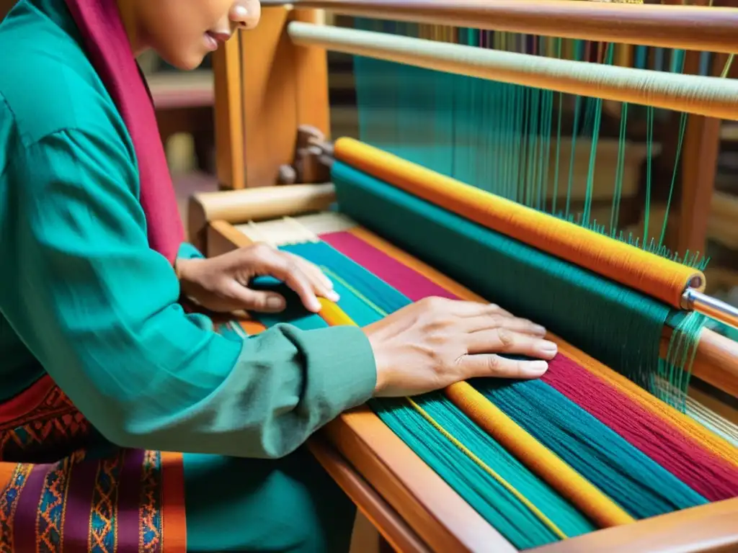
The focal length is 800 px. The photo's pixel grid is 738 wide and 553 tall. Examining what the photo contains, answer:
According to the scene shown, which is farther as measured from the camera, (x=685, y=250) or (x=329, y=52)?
(x=329, y=52)

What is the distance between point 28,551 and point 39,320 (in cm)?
27

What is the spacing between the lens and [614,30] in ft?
2.92

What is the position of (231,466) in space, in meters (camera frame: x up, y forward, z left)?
(-0.22, 0.91, 0.16)

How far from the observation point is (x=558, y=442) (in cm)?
80

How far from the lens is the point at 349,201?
159 centimetres

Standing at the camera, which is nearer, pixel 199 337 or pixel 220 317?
pixel 199 337

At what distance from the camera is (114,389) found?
2.48ft

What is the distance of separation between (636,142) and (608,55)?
442 millimetres

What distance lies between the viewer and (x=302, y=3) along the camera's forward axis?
5.40 feet

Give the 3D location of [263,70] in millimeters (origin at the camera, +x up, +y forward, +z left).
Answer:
(441, 1709, 226)

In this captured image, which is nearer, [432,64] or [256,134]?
[432,64]

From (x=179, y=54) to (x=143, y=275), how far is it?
29 cm

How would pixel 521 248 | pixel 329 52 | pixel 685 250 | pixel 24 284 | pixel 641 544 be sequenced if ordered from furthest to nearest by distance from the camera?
pixel 329 52 → pixel 685 250 → pixel 521 248 → pixel 24 284 → pixel 641 544

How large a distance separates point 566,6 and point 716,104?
0.79ft

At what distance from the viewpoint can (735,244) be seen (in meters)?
1.76

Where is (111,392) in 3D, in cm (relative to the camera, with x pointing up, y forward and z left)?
(-11, 76, 24)

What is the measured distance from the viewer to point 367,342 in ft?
2.85

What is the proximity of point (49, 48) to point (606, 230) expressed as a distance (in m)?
0.91

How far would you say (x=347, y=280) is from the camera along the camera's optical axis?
1.25 metres

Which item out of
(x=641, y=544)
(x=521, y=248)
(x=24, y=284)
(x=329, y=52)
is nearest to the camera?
(x=641, y=544)

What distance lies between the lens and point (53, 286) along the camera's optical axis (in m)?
0.74

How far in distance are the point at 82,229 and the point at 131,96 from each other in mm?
207
